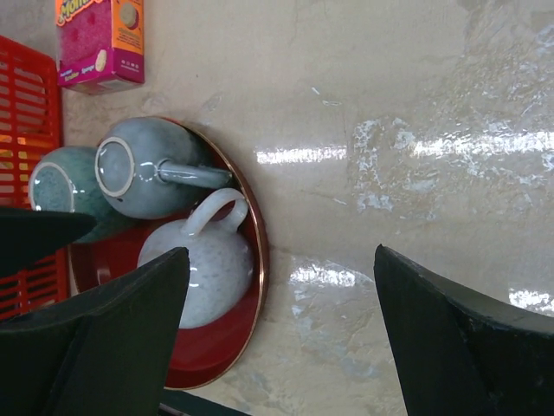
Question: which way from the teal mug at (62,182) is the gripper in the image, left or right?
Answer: right

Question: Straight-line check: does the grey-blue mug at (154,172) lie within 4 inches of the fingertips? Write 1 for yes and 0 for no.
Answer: 0

